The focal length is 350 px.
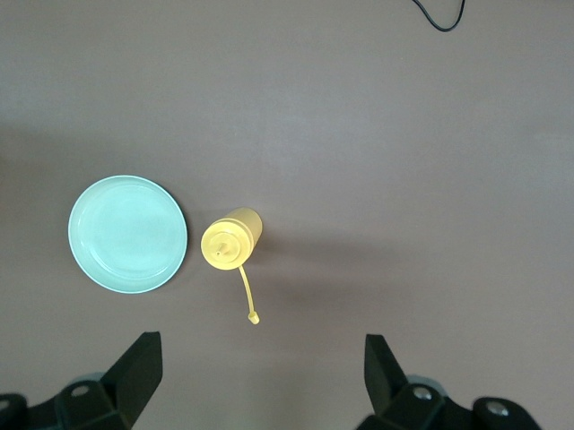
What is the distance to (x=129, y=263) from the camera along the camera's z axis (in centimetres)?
59.3

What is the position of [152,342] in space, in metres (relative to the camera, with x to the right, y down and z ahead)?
(-0.056, 0.052, 0.141)

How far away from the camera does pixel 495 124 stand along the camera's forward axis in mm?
567

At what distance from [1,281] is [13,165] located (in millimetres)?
208

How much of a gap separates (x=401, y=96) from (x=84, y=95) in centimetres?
52.1

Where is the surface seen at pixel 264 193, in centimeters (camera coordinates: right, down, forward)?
(-4.2, -3.8, 58.3)

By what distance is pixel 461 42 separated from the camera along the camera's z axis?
1.816 ft

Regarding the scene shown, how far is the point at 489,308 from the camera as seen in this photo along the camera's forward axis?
60.2 centimetres

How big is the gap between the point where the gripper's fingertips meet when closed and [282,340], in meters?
0.48

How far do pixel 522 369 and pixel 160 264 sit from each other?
664mm

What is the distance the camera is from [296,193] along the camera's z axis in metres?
0.58

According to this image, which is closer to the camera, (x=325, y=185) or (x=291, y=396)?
(x=325, y=185)

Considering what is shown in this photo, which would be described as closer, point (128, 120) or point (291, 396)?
point (128, 120)

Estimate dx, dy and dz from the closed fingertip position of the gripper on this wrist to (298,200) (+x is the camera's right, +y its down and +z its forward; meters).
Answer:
(0.026, -0.087, 0.420)

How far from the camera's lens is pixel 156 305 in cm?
60.9

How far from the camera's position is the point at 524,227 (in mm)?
585

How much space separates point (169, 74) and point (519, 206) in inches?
24.53

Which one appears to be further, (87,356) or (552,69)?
(87,356)

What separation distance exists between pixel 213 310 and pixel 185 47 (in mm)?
443

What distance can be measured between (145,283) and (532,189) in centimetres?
67.1

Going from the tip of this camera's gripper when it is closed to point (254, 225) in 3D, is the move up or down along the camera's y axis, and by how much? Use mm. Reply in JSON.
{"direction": "up", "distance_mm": 47}

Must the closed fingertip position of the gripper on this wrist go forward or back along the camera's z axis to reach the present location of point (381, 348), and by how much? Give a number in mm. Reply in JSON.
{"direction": "back", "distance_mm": 31}

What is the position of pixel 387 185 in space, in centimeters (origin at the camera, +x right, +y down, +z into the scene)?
(16.5, -5.1, 58.0)

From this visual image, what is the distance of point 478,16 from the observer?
0.55 meters

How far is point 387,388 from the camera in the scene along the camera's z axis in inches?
4.51
